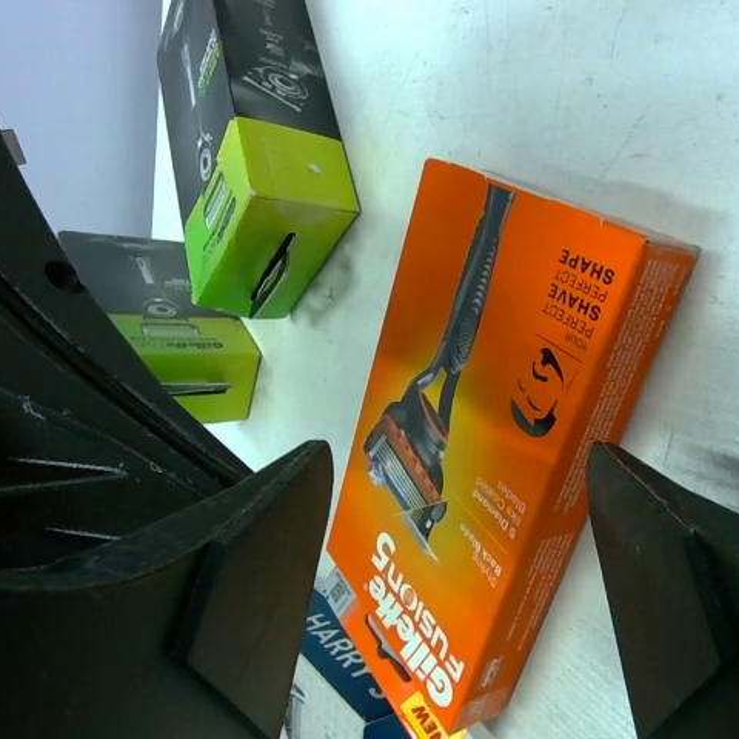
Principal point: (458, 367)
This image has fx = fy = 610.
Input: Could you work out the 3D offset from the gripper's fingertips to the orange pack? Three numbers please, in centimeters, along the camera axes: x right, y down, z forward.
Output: (2.4, -3.7, 2.6)
